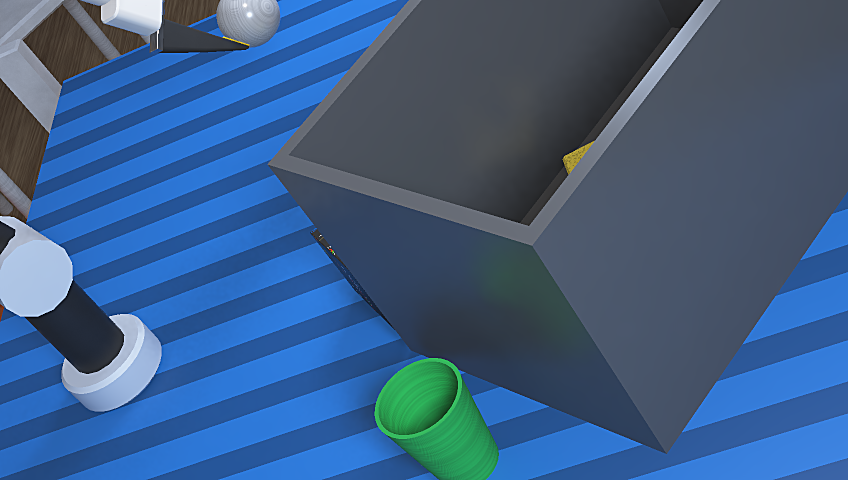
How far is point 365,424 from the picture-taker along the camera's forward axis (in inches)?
47.37

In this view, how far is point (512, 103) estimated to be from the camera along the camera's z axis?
1.233 metres

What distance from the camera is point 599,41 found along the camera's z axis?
1286mm

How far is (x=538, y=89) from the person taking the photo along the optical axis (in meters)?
1.249

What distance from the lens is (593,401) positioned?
1.058 m

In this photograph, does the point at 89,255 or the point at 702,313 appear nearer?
the point at 702,313

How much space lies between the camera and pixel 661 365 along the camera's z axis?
102.3 cm

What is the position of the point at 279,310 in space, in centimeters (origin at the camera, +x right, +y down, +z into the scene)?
(-12.5, 6.1, 134.5)

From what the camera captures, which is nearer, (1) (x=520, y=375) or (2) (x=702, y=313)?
(2) (x=702, y=313)

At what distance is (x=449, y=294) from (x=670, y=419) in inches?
6.74

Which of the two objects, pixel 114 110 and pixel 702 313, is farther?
pixel 114 110

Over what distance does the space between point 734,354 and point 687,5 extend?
1.169ft

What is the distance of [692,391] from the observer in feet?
3.455

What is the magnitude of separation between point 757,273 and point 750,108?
0.120 meters

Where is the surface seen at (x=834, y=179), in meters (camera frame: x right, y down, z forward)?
(0.293, -0.043, 1.113)

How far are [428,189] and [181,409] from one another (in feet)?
1.000

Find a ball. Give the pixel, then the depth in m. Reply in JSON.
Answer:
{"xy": [248, 20], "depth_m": 1.339}

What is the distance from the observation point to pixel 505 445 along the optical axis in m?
1.122
